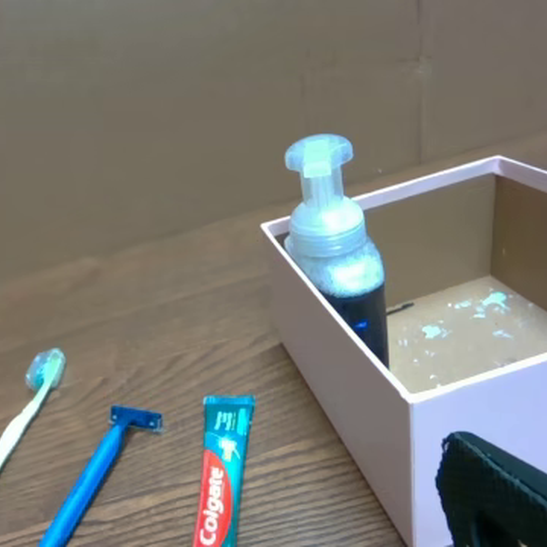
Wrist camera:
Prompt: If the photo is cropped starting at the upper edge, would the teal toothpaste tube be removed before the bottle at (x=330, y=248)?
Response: no

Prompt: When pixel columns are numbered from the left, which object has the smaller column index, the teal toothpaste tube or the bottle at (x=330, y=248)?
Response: the teal toothpaste tube

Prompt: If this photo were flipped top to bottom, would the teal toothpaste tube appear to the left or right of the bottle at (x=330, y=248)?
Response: left

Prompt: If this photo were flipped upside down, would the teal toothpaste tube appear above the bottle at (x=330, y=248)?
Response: yes

